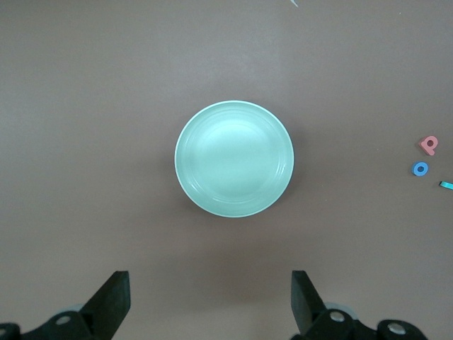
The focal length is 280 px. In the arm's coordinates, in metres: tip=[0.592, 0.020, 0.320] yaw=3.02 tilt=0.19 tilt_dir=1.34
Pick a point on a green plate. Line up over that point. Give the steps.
Green plate: at (235, 154)
Spot straight below the gripper: (226, 158)
Gap right in the image ≈ 0.016 m
Gap up in the image ≈ 0.007 m
Image right, in the arm's axes = (cos(yaw), sin(yaw)) = (cos(3.02), sin(3.02)) = (-0.993, 0.121)
Image up, in the arm's axes = (-sin(yaw), cos(yaw)) = (-0.121, -0.993)
Move = gap right · image right + gap up · image up = 0.016 · (-0.993, 0.121) + 0.007 · (-0.121, -0.993) = (-0.017, -0.005) m
Goal = tip + move = (0.592, 0.020) + (-0.017, -0.005) = (0.575, 0.015) m
Distance to move = √((-0.017)² + (-0.005)²) = 0.018 m
Lined up already (within 0.02 m)? 0.018 < 0.02, so yes
